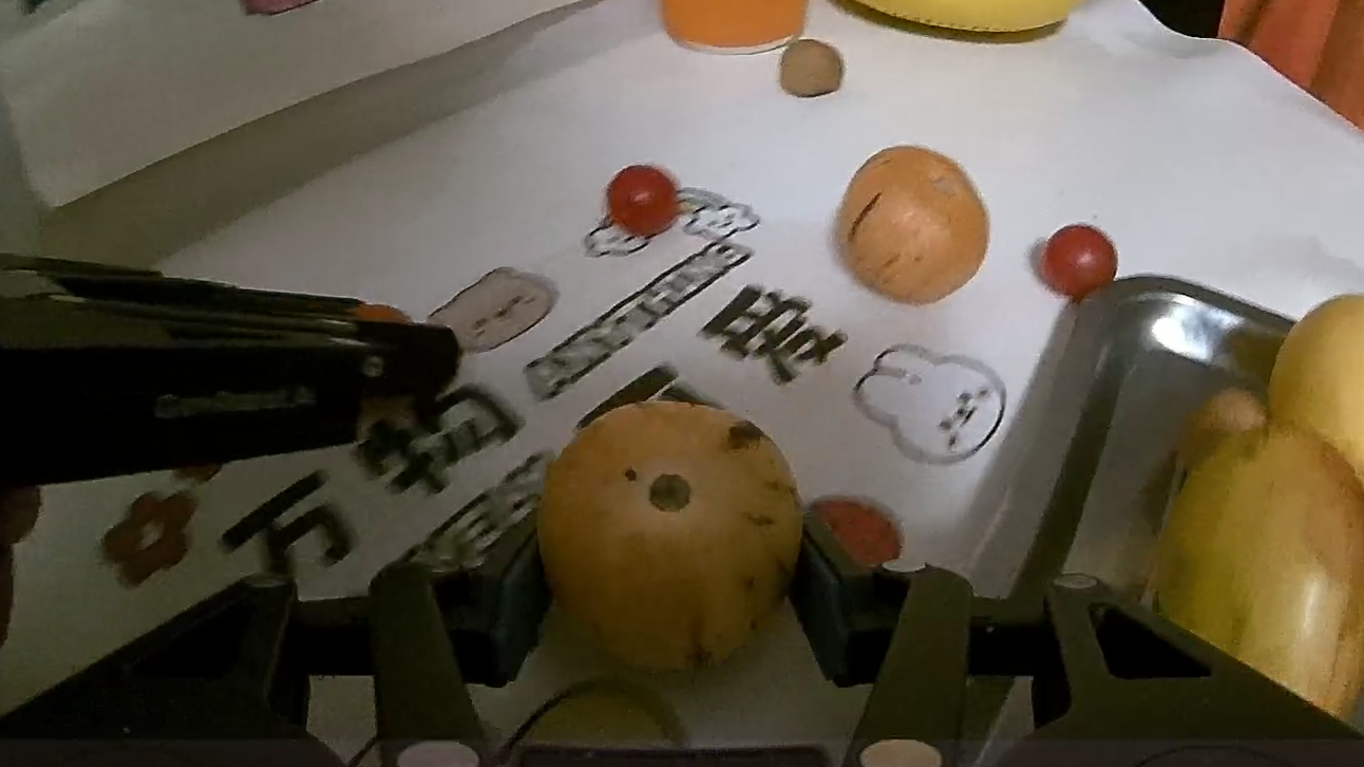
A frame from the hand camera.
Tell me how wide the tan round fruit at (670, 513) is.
~4 cm
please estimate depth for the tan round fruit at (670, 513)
~12 cm
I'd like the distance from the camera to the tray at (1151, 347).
~21 cm
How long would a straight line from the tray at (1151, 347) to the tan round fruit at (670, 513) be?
~17 cm
